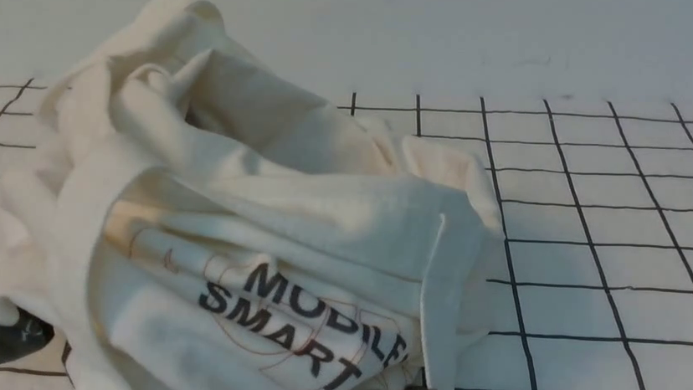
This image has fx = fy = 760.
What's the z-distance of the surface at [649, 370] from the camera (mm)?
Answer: About 354 mm.
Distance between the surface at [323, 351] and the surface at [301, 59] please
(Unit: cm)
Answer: About 37.0 cm.
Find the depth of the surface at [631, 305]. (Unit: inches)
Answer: About 15.6 in.
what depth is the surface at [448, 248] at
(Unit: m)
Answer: About 0.287 m.
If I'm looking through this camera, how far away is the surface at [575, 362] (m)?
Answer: About 0.357 m.
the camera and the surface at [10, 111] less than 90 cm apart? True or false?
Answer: True.
